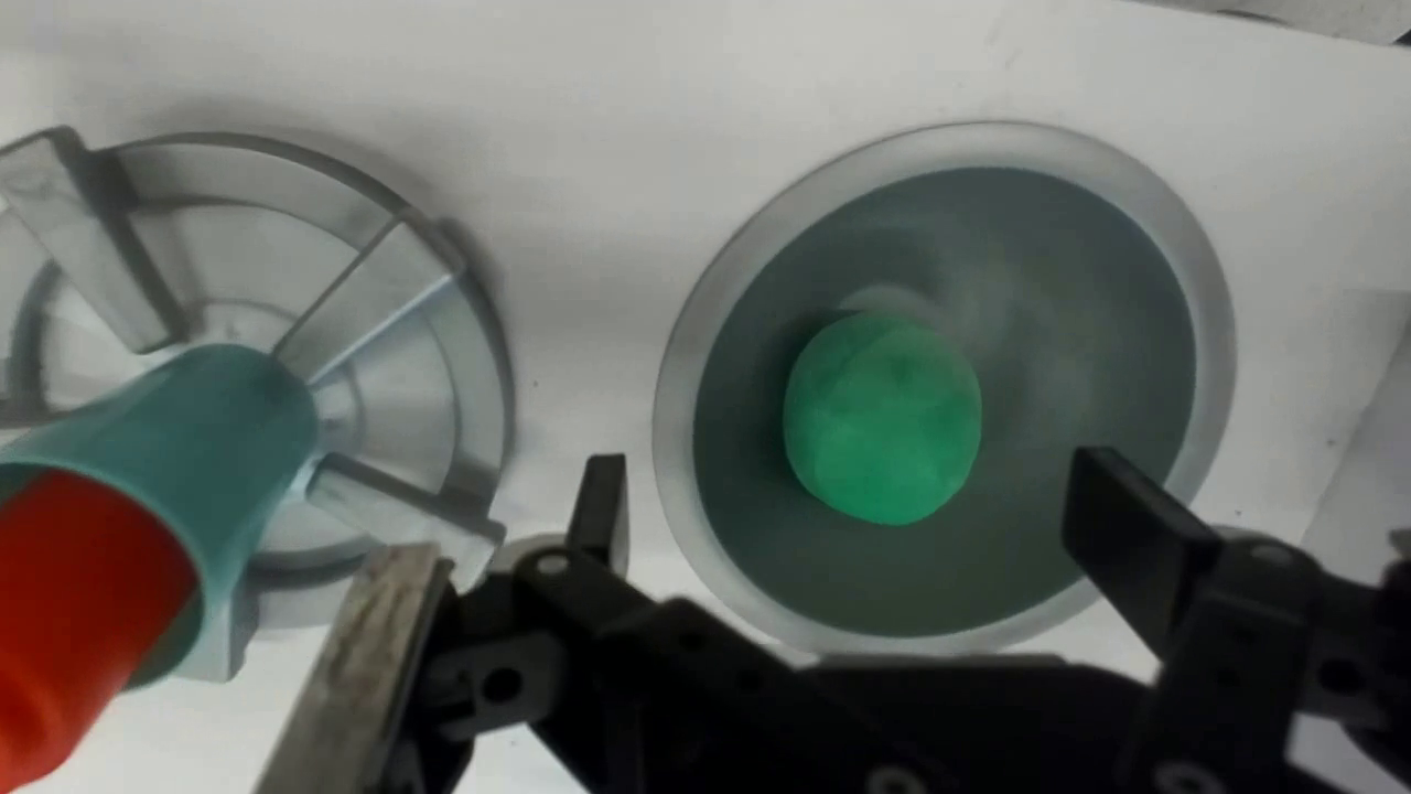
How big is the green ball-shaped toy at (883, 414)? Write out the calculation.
Actual size ≈ 5.5 cm
Edges: (857, 517), (907, 320)
Apparent size = √((907 - 857)² + (517 - 320)²) = 203 px
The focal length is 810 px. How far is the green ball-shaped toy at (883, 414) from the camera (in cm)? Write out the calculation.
Distance = focal length × actual size / apparent size = 810 × 5.5 / 203 = 21.9 cm
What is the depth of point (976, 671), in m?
0.095
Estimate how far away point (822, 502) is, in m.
0.228
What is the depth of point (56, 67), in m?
0.200
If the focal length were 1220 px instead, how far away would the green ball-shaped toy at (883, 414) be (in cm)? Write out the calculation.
Distance = focal length × actual size / apparent size = 1220 × 5.5 / 203 = 33.1 cm
